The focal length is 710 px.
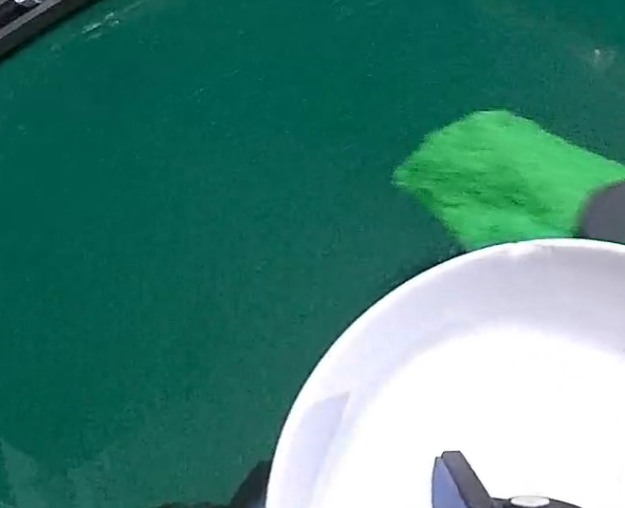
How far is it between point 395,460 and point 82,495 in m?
0.113

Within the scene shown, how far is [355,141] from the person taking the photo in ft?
0.833

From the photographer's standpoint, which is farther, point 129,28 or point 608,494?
point 129,28

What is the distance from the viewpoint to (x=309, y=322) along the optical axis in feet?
0.714

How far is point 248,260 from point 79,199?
0.086 m

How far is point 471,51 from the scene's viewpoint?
0.266m

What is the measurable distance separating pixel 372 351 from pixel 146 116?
0.187 m

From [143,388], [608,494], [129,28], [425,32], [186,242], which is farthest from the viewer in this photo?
[129,28]

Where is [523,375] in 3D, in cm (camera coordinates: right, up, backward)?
(4.5, -2.6, -14.6)

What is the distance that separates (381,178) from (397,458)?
0.391 ft

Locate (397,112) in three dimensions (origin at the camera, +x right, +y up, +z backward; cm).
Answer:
(3.1, 5.3, -25.7)

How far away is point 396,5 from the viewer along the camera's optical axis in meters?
0.293

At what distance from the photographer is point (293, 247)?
0.770 ft

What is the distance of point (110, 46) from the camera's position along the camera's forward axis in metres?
0.329

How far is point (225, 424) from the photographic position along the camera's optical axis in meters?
0.206

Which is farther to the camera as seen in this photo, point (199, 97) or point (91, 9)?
point (91, 9)

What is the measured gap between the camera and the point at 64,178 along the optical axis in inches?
11.17

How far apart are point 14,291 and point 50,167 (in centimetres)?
6.2

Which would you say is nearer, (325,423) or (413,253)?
(325,423)

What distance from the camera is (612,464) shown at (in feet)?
0.453

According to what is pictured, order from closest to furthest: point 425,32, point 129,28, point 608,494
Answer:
1. point 608,494
2. point 425,32
3. point 129,28

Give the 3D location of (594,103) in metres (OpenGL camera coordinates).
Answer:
(0.101, 0.056, -0.238)

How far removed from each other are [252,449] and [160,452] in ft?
0.098
